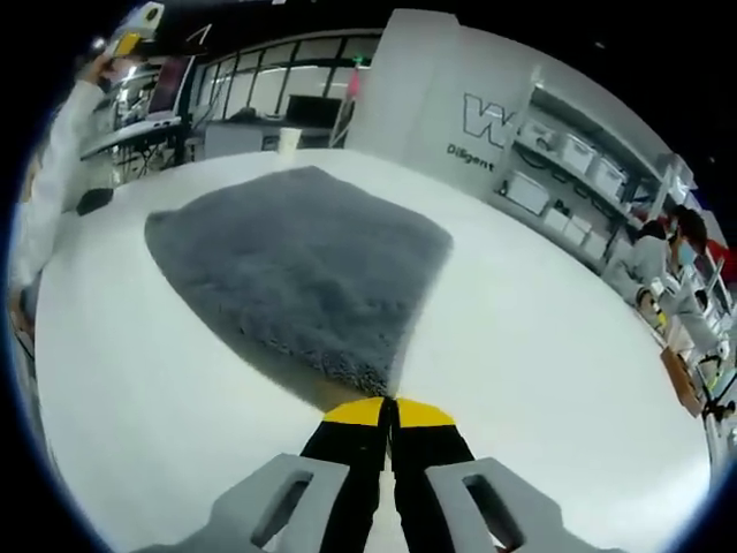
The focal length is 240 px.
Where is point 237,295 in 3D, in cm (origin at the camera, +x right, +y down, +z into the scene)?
(-10.9, 0.6, 16.1)

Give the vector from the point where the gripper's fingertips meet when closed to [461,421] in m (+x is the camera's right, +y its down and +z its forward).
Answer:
(0.044, 0.039, 0.019)

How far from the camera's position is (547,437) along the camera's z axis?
0.14m

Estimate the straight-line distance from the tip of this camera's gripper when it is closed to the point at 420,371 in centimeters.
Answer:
5.0

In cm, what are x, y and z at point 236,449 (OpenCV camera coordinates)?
(-7.9, 8.8, 9.1)

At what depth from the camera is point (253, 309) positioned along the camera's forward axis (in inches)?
6.15

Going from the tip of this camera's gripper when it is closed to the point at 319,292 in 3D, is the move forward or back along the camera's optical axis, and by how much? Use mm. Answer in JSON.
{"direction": "forward", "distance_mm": 62}

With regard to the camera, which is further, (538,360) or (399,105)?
(399,105)

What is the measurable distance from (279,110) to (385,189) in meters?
4.25

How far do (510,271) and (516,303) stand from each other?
0.11 m

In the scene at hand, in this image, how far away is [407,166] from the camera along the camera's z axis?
2.44m

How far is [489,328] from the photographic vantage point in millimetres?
241

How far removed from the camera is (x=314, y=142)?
221.8cm

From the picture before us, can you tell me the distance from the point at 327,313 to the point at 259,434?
0.322 feet

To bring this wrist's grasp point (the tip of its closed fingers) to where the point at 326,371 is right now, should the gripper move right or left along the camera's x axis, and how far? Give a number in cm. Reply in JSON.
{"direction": "left", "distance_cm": 4.5}

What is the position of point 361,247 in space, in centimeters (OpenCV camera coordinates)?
(-2.3, -4.4, 26.3)

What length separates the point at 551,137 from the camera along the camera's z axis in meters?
1.38

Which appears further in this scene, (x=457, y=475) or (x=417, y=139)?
(x=417, y=139)

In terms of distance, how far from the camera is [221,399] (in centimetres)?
11.0

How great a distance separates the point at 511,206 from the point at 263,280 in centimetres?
210.2

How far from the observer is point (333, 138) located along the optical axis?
2324mm

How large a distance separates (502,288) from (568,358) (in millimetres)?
142

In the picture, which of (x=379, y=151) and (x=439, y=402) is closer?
(x=439, y=402)

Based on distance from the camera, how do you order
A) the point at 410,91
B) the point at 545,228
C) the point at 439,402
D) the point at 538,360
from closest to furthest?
the point at 439,402
the point at 538,360
the point at 545,228
the point at 410,91

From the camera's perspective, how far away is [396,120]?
215.1 centimetres

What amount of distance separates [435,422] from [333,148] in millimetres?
2881

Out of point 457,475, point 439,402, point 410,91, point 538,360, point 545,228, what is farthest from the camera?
point 410,91
